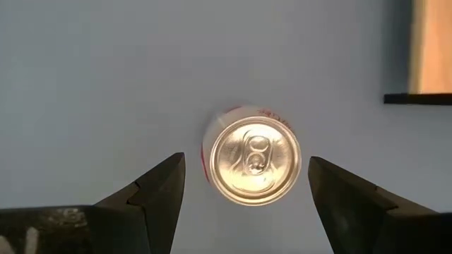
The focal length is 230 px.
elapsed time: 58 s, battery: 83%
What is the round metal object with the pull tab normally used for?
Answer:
Holding a drink.
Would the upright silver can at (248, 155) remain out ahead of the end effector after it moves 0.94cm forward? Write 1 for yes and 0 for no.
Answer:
1
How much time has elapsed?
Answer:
58 seconds have elapsed.
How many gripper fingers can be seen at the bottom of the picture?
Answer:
There are two gripper fingers.
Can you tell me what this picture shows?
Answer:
A drink can stands upright on a plain grey-blue surface, seen from above between two dark gripper fingers, with part of a wooden-coloured object in the top right corner.
